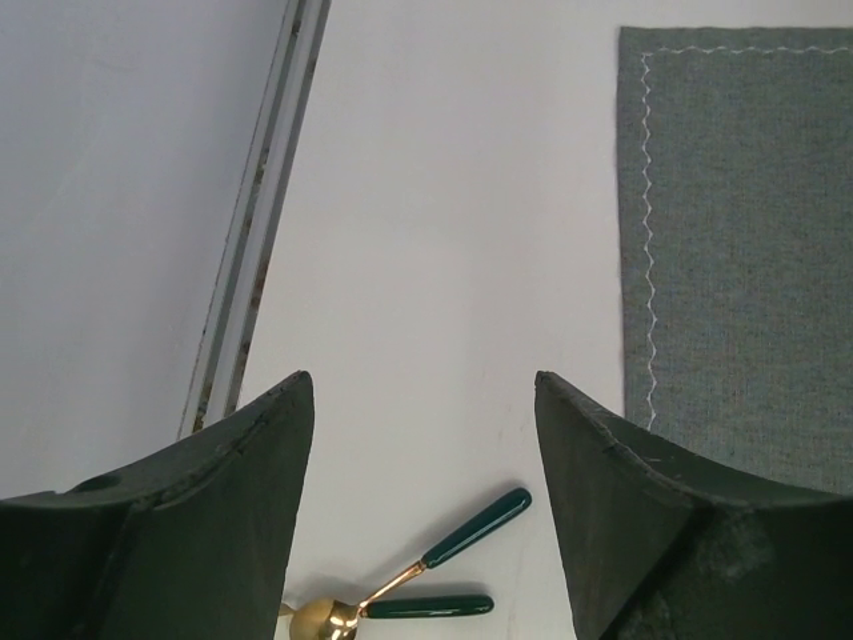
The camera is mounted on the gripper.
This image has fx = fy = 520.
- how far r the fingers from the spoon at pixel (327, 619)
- 0.278 meters.
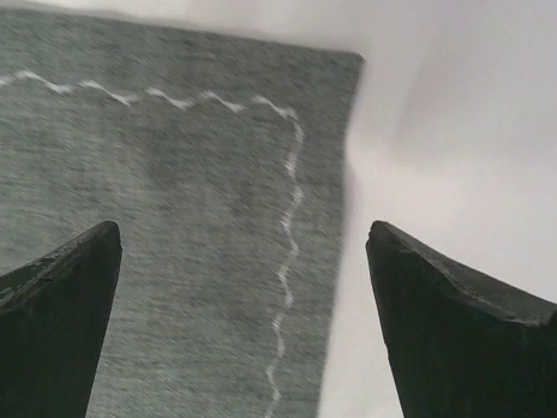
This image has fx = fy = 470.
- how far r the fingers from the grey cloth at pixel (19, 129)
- 0.088 meters.
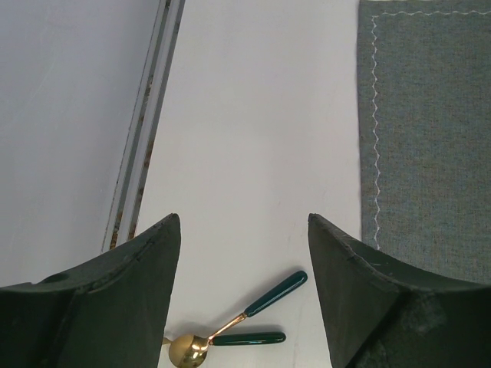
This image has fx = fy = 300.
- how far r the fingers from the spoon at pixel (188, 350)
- 0.274 meters.
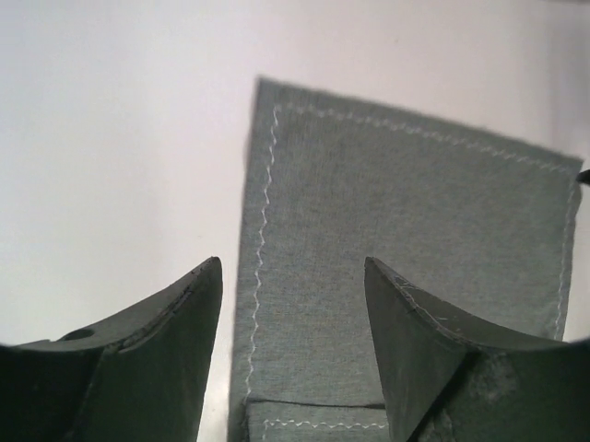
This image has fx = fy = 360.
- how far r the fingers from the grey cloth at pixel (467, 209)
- 0.377 meters.
